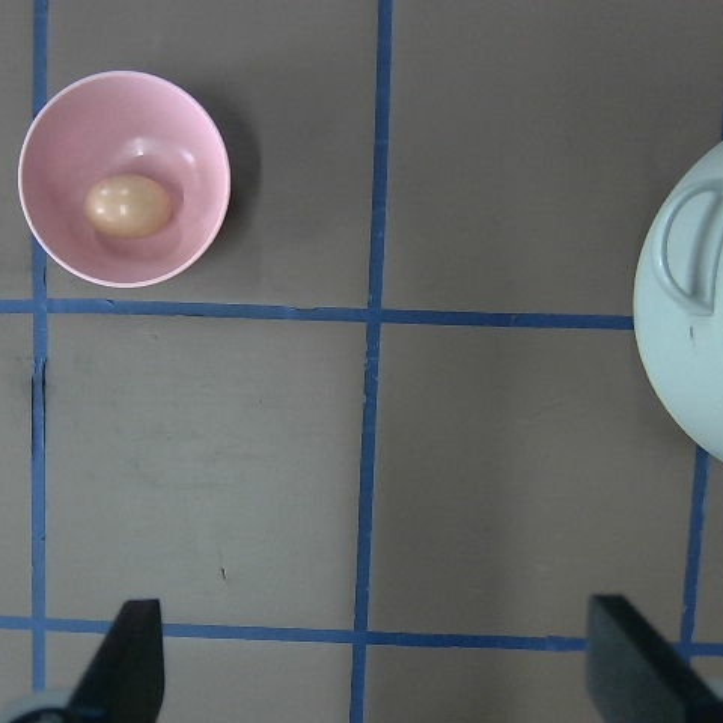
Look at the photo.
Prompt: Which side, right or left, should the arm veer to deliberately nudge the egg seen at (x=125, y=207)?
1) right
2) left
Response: 2) left

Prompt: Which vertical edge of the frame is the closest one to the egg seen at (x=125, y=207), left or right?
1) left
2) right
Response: 1) left

